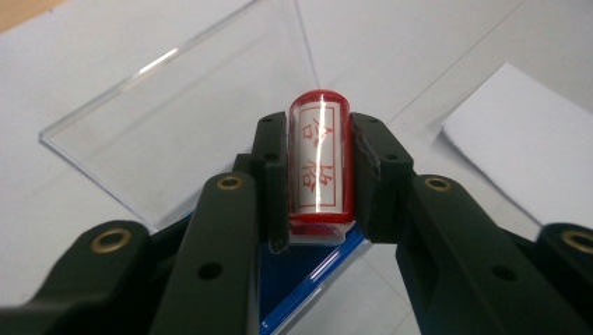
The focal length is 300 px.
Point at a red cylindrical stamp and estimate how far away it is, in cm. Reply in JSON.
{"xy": [319, 140], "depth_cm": 10.2}
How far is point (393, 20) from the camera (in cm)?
26.5
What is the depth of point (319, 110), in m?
0.105
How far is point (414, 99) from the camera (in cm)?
23.2
